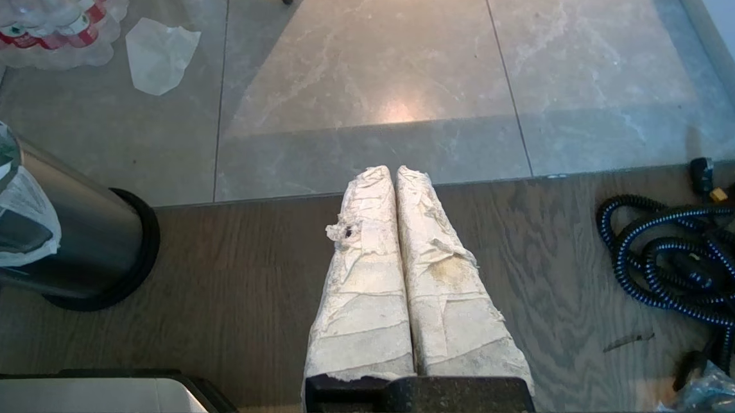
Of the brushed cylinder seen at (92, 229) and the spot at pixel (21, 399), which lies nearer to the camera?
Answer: The spot at pixel (21, 399)
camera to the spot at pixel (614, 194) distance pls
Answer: 79.0 cm
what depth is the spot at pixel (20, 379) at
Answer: 44.7 cm
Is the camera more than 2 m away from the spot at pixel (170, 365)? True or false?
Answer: False
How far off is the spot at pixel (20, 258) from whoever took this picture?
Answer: 51.1 cm
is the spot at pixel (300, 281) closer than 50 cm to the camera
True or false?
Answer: False
